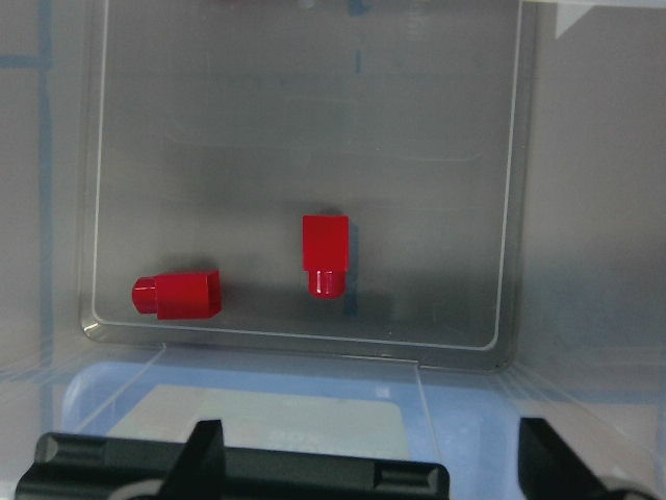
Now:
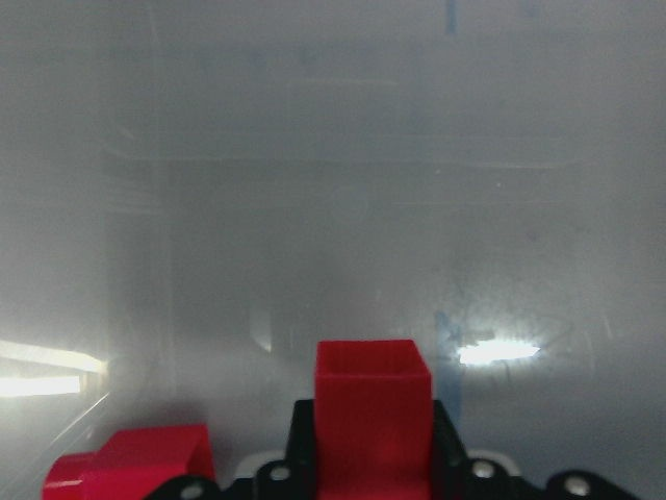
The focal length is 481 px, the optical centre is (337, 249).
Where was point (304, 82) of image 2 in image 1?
[274, 86]
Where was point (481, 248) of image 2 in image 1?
[387, 195]
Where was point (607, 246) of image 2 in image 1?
[471, 196]
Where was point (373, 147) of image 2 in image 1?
[317, 127]
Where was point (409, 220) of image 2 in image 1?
[340, 175]
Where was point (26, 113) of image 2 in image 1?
[98, 101]
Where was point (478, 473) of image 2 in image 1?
on the gripper
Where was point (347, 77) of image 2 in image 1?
[302, 83]
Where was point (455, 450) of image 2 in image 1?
on the gripper
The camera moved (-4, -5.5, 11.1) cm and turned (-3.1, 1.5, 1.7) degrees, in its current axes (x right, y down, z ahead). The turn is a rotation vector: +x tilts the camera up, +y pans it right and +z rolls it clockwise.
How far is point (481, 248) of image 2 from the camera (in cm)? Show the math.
In image 1: (387, 195)
Lens distortion: small
Corrected for the turn = (387, 195) rotated by (3.1, -1.5, -1.7) degrees = (373, 167)
Disparity in x = 373 − 481 = -108 px
Pixels from centre = 373 − 337 = 36 px
Depth = (focal length × move right − pixels from centre × move ahead) ÷ disparity = (481 × (-4) − 36 × 11.1) ÷ (-108) = (-1924 − 399.6) ÷ (-108) = -2323.6 ÷ (-108) = 21.5 cm
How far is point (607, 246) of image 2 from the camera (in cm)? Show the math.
In image 1: (471, 196)
Lens distortion: small
Corrected for the turn = (471, 196) rotated by (3.1, -1.5, -1.7) degrees = (456, 166)
Disparity in x = 456 − 607 = -151 px
Pixels from centre = 456 − 337 = 119 px
Depth = (focal length × move right − pixels from centre × move ahead) ÷ disparity = (481 × (-4) − 119 × 11.1) ÷ (-151) = (-1924 − 1320.9) ÷ (-151) = -3244.9 ÷ (-151) = 21.5 cm
